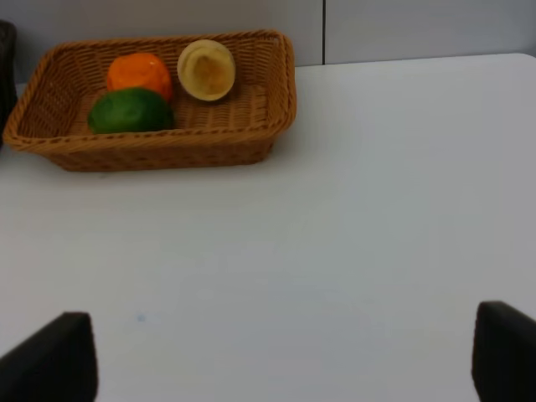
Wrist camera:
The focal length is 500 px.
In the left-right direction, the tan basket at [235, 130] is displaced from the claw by 0.03 m left.
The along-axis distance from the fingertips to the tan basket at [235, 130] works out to 0.37 m.
